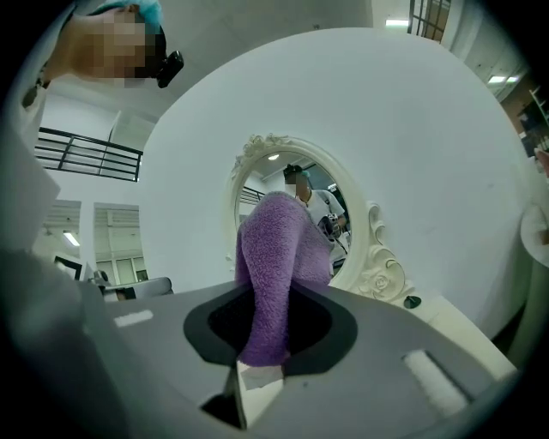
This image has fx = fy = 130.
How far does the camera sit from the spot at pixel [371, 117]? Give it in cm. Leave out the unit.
32.7
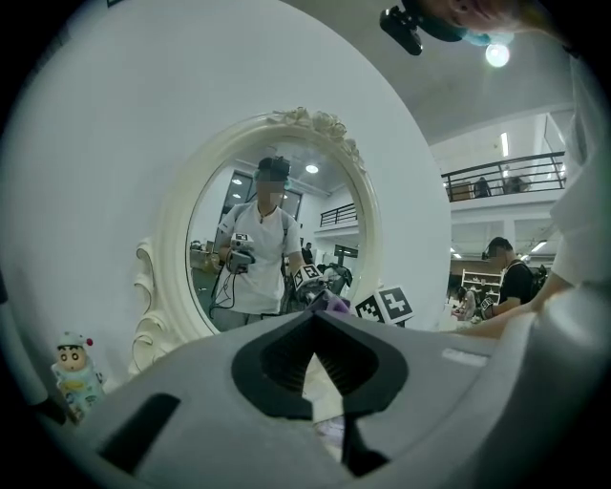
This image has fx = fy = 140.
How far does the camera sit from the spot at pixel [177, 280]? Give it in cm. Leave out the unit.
19.3
